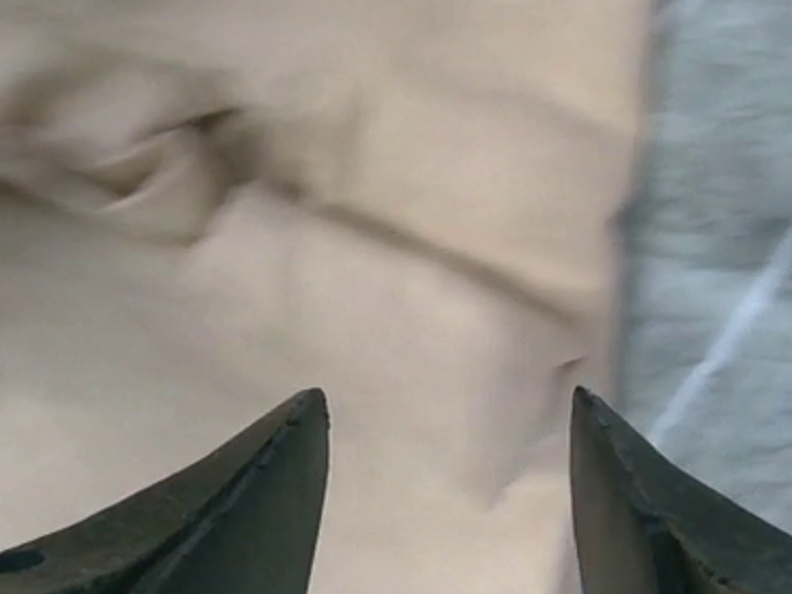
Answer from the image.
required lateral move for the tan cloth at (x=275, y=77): left
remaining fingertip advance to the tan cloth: 10 centimeters
